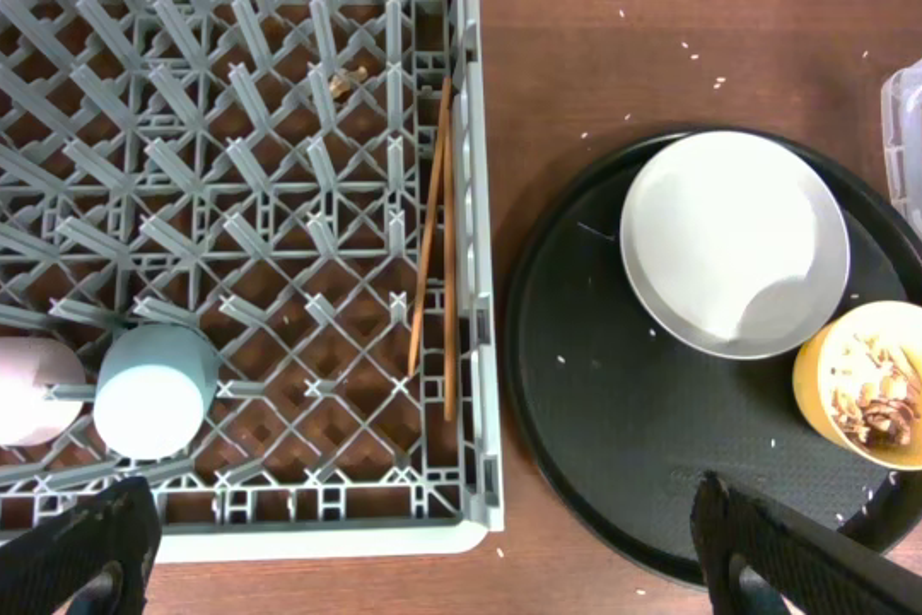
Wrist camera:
### Is the blue cup farther from the left or right edge of the photo?
right

### To slip past the blue cup without contact, should the gripper travel along the right or left part of the frame?
right

